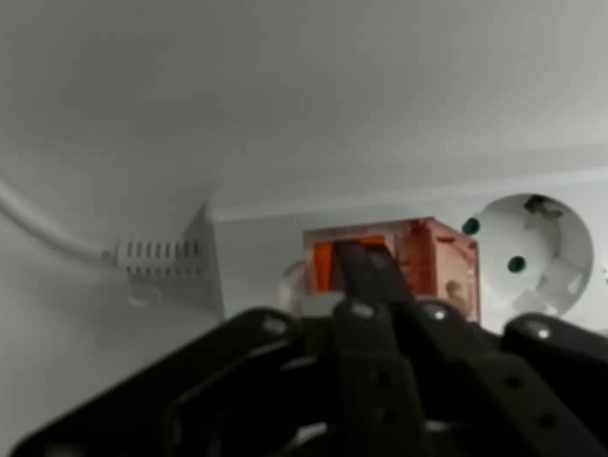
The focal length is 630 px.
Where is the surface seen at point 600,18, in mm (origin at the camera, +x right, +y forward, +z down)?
(94, 209, -67)

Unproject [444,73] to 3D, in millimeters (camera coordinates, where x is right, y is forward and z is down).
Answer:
(45, 209, -50)

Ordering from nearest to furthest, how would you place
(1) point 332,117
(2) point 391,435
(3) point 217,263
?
1. (2) point 391,435
2. (3) point 217,263
3. (1) point 332,117

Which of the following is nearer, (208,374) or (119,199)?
(208,374)

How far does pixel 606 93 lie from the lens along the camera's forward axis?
21.6cm

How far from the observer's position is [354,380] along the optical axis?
0.098 metres

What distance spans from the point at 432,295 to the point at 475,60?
8.0 cm

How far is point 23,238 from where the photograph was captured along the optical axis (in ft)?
0.687

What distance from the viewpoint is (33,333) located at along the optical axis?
0.717 feet

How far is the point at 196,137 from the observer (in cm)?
20.7

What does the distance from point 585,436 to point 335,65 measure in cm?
14.4

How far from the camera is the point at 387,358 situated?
105 millimetres

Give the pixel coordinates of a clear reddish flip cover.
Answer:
(453, 272)

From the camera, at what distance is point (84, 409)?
94mm

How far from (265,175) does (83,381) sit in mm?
100

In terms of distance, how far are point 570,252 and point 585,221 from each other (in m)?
0.014

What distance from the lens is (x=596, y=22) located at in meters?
0.209

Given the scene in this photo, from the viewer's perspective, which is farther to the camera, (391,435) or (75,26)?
(75,26)
